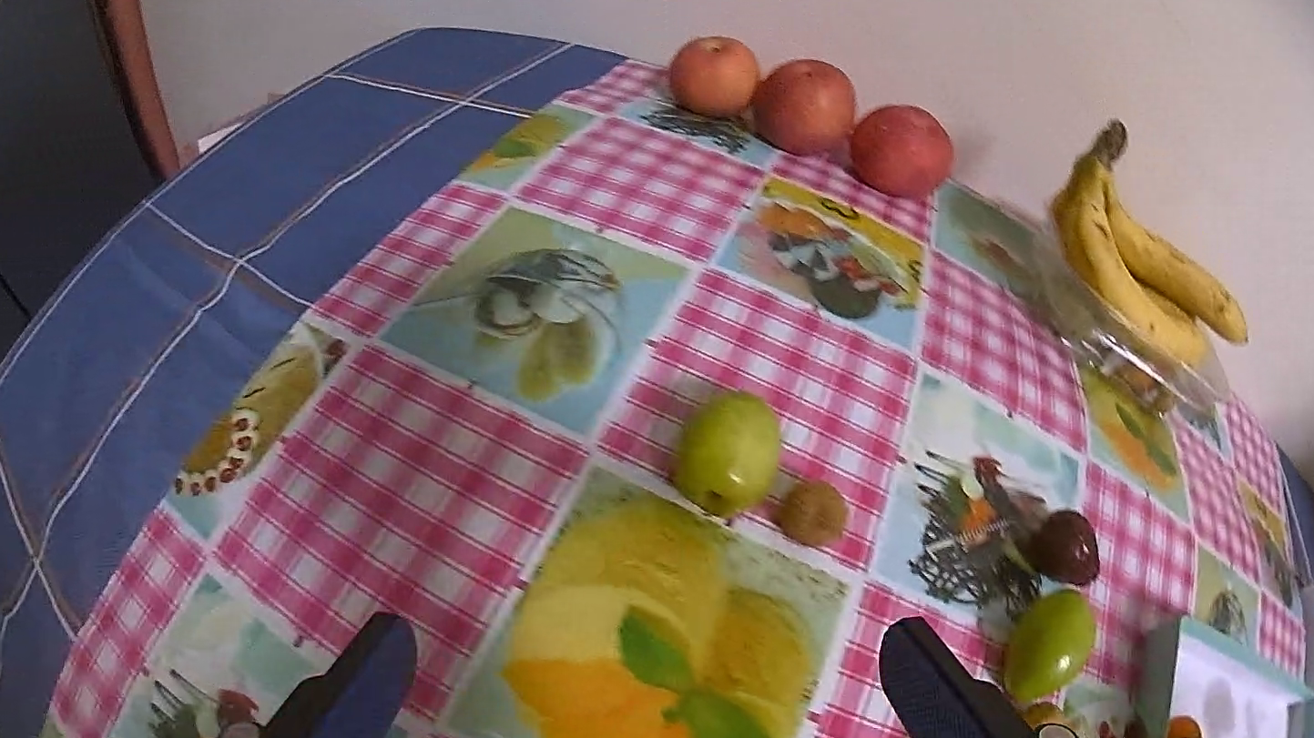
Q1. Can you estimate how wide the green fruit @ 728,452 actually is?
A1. 3.7 cm

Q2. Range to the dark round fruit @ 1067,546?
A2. 19.6 cm

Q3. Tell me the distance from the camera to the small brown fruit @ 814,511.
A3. 19.7 cm

